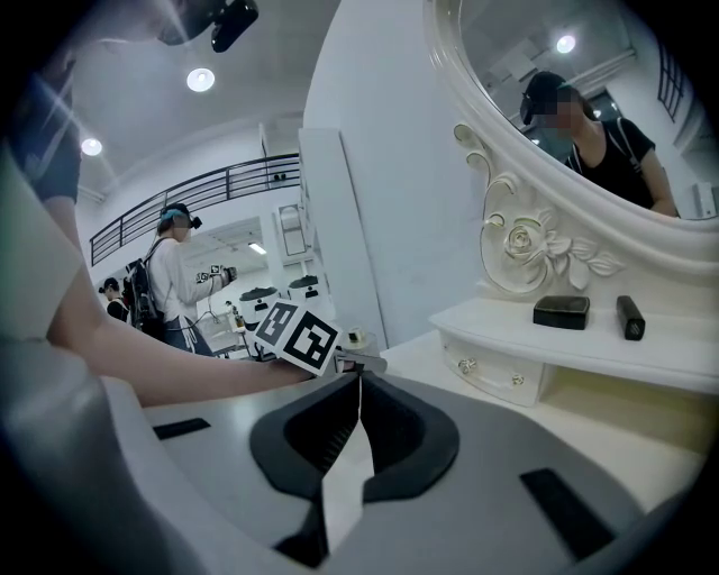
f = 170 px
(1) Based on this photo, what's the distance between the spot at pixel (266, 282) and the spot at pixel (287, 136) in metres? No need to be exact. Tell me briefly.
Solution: Close to 3.6m.
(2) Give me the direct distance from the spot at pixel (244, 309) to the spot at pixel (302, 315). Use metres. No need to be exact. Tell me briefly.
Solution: It comes to 2.2m.
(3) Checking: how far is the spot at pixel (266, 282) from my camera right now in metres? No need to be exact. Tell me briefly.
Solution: Maybe 3.7m.
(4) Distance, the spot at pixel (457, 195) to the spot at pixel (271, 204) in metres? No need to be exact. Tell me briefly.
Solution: That's roughly 3.2m.
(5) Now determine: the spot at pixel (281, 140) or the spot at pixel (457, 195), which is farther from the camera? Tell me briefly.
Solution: That would be the spot at pixel (281, 140).
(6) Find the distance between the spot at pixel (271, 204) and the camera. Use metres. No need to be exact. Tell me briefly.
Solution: Its depth is about 2.6m.
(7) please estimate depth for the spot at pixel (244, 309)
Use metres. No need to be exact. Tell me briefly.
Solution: The spot at pixel (244, 309) sits about 1.9m away.
